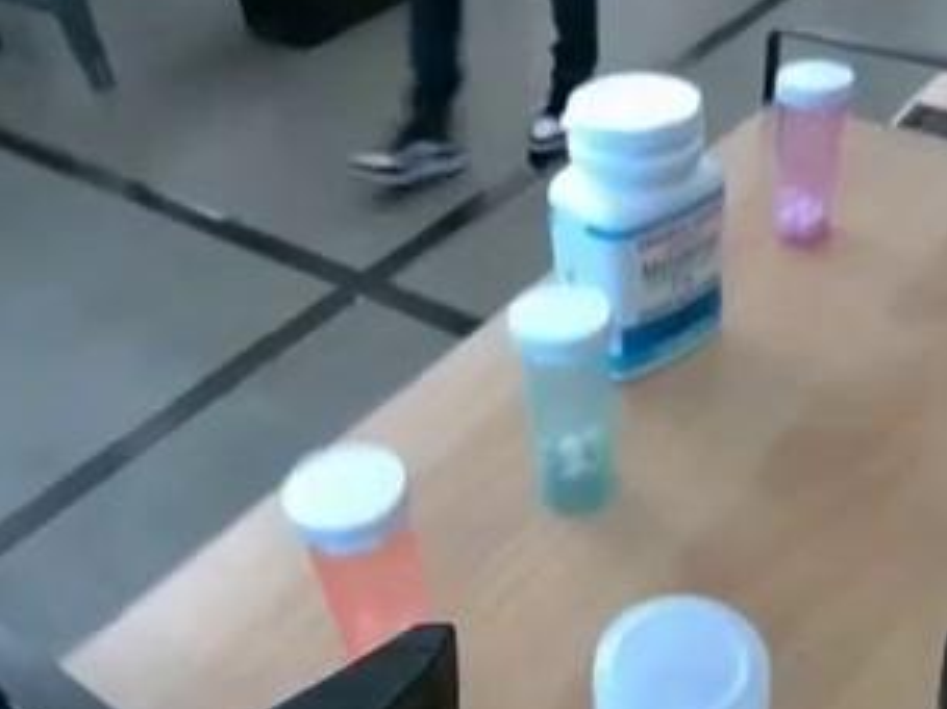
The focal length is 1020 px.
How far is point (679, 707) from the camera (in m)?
0.176
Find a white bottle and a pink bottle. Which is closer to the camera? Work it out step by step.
White bottle: at (639, 192), depth ≈ 29.1 cm
Pink bottle: at (814, 82), depth ≈ 35.0 cm
Comparison: 29.1 < 35.0
Closer to the camera: white bottle
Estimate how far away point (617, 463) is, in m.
0.304
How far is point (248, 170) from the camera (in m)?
2.537
